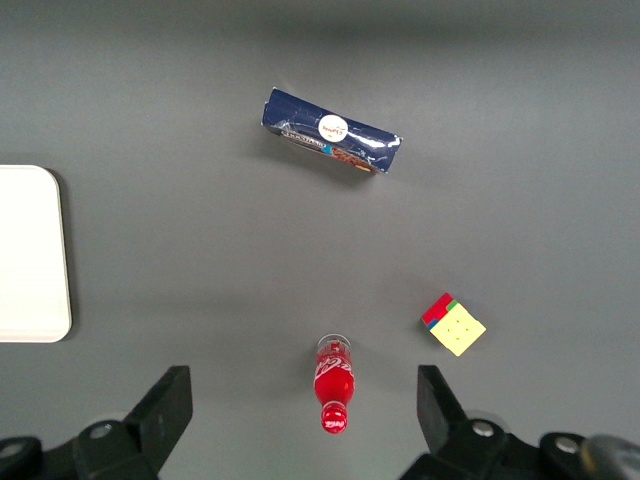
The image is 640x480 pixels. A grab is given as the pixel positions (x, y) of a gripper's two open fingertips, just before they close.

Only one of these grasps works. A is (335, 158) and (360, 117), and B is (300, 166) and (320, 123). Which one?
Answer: A

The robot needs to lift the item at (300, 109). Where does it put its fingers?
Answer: [[322, 154], [339, 108]]

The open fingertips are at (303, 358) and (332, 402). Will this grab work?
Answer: No

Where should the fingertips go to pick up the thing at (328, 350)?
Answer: [[312, 402], [355, 400]]

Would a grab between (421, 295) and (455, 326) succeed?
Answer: No

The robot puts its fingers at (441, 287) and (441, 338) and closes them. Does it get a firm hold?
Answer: No

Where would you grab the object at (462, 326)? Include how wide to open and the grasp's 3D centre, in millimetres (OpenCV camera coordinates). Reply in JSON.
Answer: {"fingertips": [[430, 341], [470, 303]], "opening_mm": 81, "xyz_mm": [186, 122, 566]}

